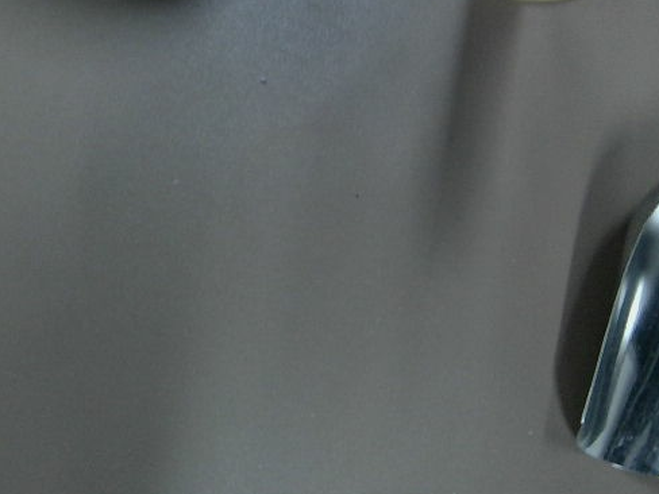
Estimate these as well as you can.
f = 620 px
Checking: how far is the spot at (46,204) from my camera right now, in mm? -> 255
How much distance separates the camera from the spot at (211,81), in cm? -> 26.7
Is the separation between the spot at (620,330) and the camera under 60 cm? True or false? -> true
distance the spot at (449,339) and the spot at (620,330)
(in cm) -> 7.1
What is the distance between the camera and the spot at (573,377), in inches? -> 11.6
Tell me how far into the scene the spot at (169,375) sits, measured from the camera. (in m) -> 0.263
